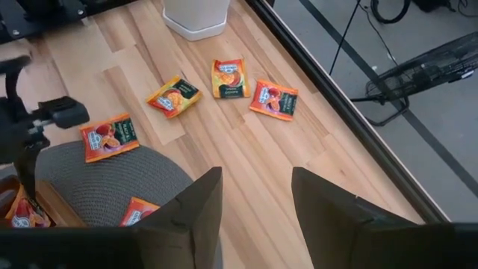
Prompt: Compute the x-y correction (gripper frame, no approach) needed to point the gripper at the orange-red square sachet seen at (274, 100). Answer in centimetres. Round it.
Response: 6 to the right, 4 down

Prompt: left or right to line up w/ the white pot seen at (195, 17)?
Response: left

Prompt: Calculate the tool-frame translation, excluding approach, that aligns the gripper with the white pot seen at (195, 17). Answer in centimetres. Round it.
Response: 8 to the left, 10 up

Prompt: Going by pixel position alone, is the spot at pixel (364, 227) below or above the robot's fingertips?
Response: below

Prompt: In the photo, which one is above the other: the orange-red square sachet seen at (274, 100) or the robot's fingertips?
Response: the orange-red square sachet seen at (274, 100)

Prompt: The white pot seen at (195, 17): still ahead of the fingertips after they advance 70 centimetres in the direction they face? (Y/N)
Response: N

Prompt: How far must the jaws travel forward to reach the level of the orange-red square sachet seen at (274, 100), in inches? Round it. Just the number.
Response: 13

